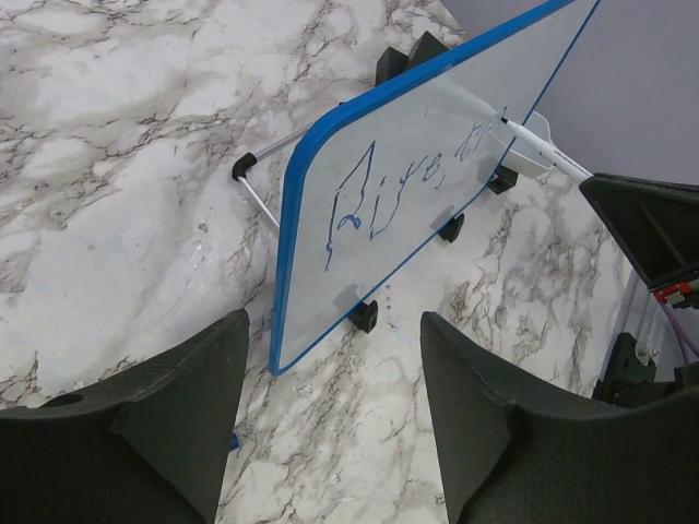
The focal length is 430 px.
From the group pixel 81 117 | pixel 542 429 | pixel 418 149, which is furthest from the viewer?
pixel 81 117

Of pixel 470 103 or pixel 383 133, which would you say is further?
pixel 470 103

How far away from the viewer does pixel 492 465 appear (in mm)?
74

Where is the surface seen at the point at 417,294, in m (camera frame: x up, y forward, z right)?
(-0.025, 0.403, 0.061)

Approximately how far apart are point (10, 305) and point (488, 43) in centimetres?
30.0

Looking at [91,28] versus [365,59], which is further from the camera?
[365,59]

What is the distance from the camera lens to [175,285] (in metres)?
0.300

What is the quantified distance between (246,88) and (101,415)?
0.362 m

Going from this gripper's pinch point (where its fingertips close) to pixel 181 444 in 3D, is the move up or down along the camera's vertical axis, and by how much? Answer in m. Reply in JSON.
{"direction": "down", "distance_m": 0.019}

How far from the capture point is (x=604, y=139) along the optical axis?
592 mm

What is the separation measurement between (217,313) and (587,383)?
0.420 metres

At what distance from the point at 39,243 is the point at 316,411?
21.8 centimetres

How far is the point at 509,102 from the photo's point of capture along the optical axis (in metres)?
0.284

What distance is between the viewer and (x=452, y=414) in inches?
4.01

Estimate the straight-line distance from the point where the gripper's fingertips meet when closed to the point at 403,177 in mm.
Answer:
108

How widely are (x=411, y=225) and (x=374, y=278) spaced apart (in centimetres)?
5.2

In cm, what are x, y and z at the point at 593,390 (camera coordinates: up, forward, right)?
(-14.3, 49.3, 28.0)

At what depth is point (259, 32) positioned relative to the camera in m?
0.398

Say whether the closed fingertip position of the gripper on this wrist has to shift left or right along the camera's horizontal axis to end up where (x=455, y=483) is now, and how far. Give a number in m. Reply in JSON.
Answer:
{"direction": "right", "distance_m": 0.031}

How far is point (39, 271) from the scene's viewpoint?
0.862 ft

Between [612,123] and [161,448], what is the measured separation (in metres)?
0.668

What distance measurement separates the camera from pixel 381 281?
358 millimetres

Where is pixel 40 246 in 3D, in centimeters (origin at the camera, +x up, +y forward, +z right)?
(1.3, 26.7, -19.7)

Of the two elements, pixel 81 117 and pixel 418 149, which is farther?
pixel 81 117

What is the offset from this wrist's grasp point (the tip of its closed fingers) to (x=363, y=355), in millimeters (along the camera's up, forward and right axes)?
(-55, 208, 15)

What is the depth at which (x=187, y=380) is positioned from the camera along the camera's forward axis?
0.093 meters

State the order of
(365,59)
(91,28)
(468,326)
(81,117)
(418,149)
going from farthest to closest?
(365,59) → (468,326) → (91,28) → (81,117) → (418,149)
